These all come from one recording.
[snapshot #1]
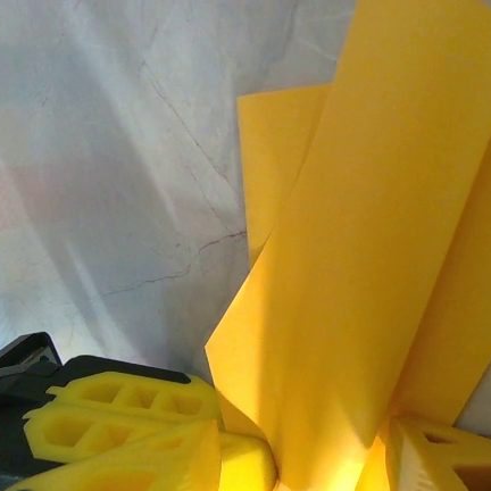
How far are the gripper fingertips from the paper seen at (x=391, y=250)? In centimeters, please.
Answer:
4.5 cm away.
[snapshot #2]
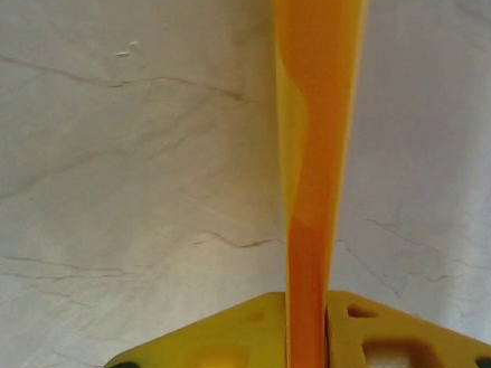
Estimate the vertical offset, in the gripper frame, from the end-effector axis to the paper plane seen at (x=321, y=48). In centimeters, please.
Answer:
3.6 cm up relative to the gripper axis.
